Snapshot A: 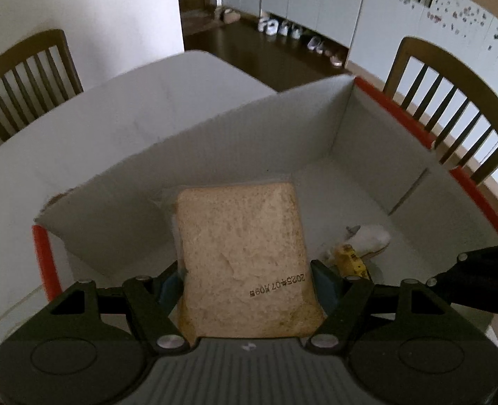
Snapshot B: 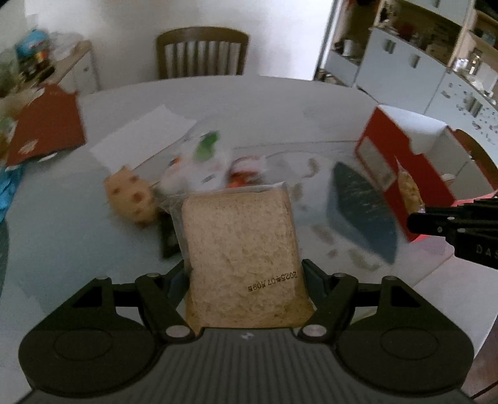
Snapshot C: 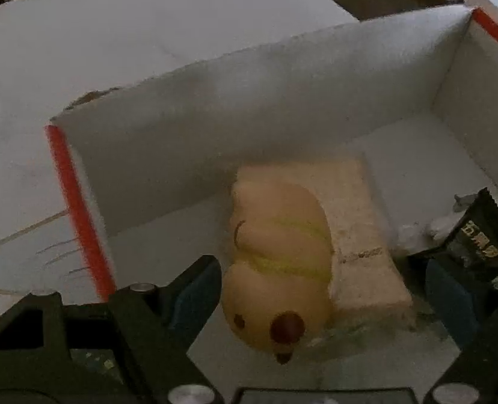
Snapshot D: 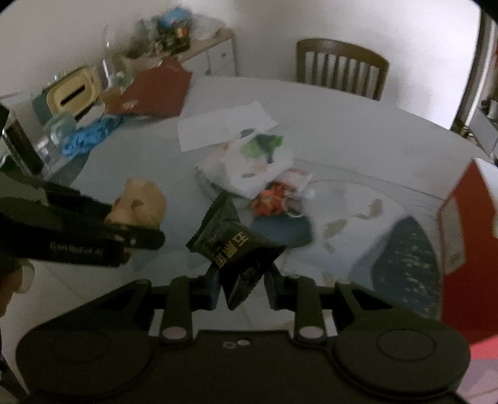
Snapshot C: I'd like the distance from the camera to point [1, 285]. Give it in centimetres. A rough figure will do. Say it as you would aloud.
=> twenty-six centimetres
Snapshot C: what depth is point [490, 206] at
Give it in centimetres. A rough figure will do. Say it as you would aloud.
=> twenty-four centimetres
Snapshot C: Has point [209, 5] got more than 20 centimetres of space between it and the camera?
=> yep
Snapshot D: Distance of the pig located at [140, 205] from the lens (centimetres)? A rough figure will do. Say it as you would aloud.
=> eighteen centimetres
